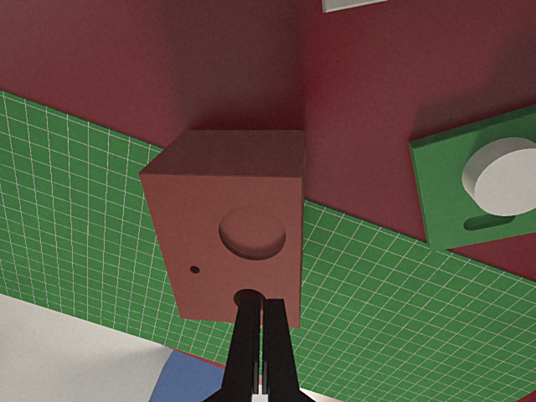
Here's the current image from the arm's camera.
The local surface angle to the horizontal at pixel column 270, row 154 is 90 deg.
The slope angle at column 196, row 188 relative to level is 0 deg.
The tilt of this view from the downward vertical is 32 deg.
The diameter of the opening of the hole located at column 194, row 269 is 0.6 cm.
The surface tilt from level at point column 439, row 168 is 0 deg.
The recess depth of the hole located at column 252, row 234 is 0.3 cm.
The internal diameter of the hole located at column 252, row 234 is 3.3 cm.
